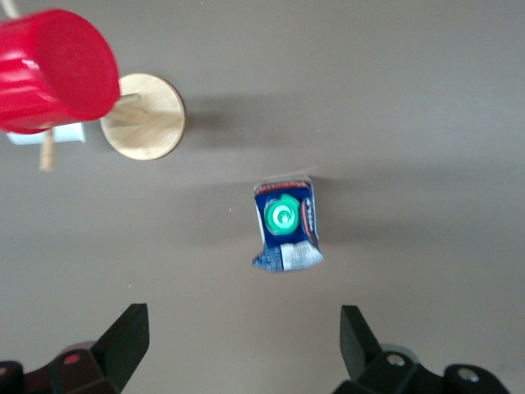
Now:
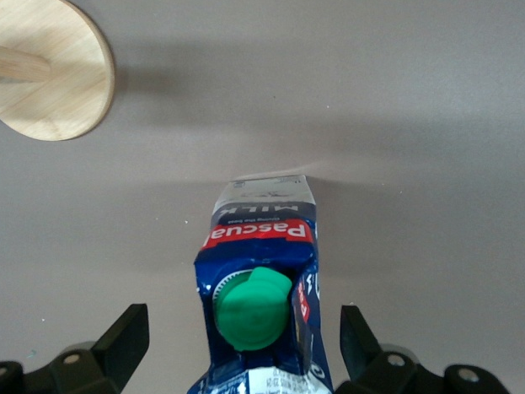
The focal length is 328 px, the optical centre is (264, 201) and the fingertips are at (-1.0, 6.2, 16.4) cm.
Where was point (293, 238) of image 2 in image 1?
[299, 186]
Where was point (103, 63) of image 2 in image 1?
[179, 111]
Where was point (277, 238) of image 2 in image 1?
[292, 187]
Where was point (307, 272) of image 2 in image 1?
[306, 199]
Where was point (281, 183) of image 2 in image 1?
[291, 178]
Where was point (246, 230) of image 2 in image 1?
[276, 185]
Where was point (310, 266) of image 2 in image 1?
[308, 197]
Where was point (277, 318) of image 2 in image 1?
[294, 217]
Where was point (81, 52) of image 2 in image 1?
[167, 106]
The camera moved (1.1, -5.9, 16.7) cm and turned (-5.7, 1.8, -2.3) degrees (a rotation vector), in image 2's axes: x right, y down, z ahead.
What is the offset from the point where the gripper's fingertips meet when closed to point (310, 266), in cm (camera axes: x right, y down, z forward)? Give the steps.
Same point in image 1: (308, 197)
Lens distortion: small
Corrected for the turn = (308, 197) rotated by (5.7, -1.8, 2.3) degrees = (299, 166)
Disparity in y = 166 - 266 = -100 px
Pixels from centre = 166 - 201 = -35 px
Depth = (focal length * move down - pixels from centre * move ahead) / disparity = (328 * (-5.9) - (-35) * 16.7) / (-100) = (-1935.2 - (-584.5)) / (-100) = -1350.7 / (-100) = 13.5 cm
Right of the camera = (x - centre x) * depth / focal length = (310 - 264) * 13.5 / 328 = 1.9 cm
Down from the camera = (y - centre y) * depth / focal length = (266 - 201) * 13.5 / 328 = 2.7 cm
Offset = (right, down, depth) - fingertips = (1.9, 2.7, 13.5) - (-1.0, 6.2, 16.4) = (2.9, -3.5, -2.9) cm
If I closed now, would that point be between the fingertips? no
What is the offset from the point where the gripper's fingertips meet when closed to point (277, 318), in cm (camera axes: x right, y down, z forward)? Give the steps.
Same point in image 1: (294, 217)
Lens distortion: small
Corrected for the turn = (294, 217) rotated by (5.7, -1.8, 2.3) degrees = (284, 185)
Disparity in y = 185 - 318 = -133 px
Pixels from centre = 185 - 201 = -16 px
Depth = (focal length * move down - pixels from centre * move ahead) / disparity = (328 * (-5.9) - (-16) * 16.7) / (-133) = (-1935.2 - (-267.2)) / (-133) = -1668 / (-133) = 12.5 cm
Right of the camera = (x - centre x) * depth / focal length = (277 - 264) * 12.5 / 328 = 0.5 cm
Down from the camera = (y - centre y) * depth / focal length = (318 - 201) * 12.5 / 328 = 4.5 cm
Offset = (right, down, depth) - fingertips = (0.5, 4.5, 12.5) - (-1.0, 6.2, 16.4) = (1.5, -1.7, -3.9) cm
If I closed now, would that point be between the fingertips? no
